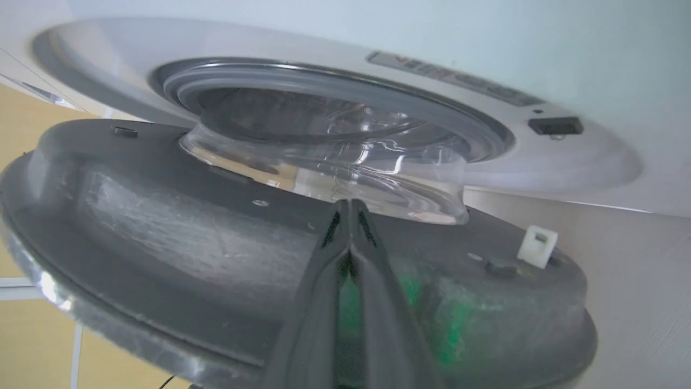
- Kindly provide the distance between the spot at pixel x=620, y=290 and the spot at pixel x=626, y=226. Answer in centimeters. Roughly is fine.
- Approx. 11 centimeters
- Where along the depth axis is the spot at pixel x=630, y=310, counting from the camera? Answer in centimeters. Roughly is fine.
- Approx. 42 centimeters
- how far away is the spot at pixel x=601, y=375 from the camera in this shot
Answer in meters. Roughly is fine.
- Approx. 0.44 meters
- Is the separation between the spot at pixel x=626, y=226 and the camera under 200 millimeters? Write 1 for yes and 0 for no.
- 0
